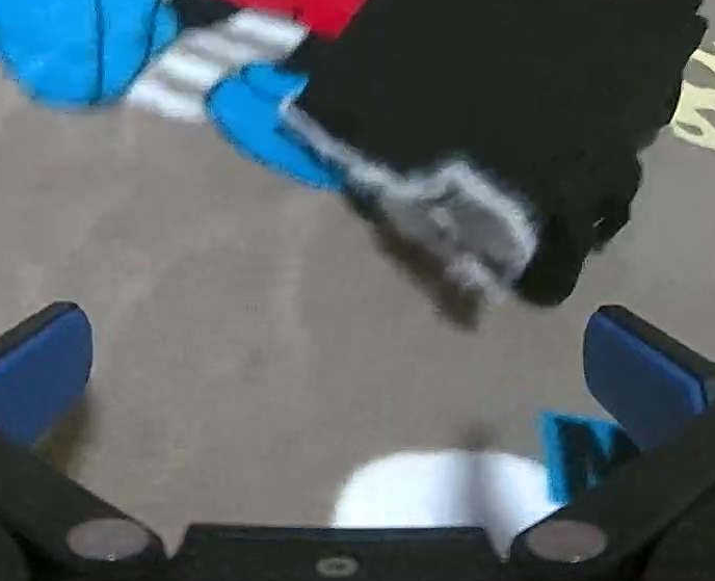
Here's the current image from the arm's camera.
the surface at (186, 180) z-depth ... 9 inches
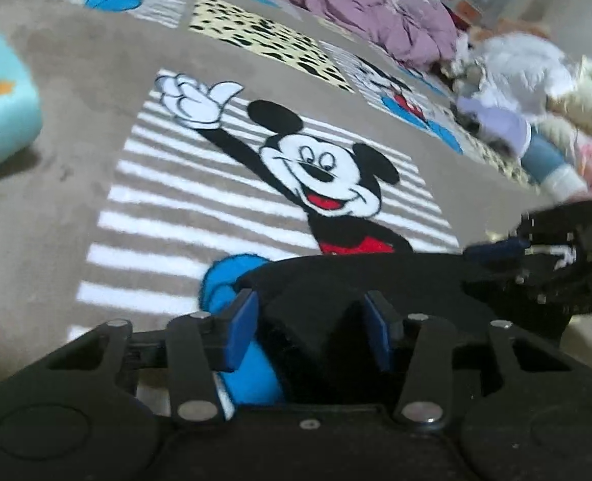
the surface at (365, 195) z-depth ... 12 inches
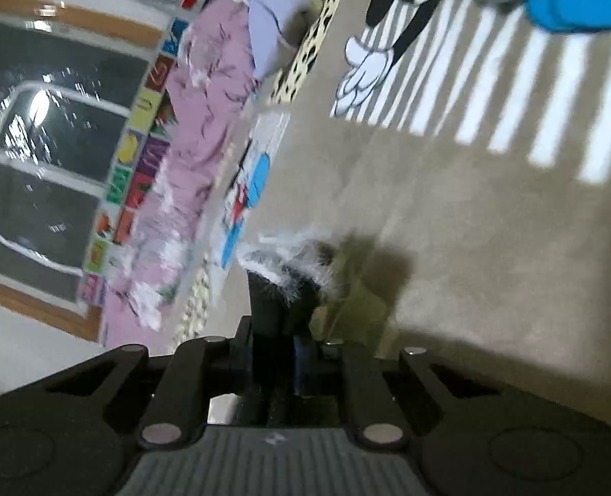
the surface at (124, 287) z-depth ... 55 inches
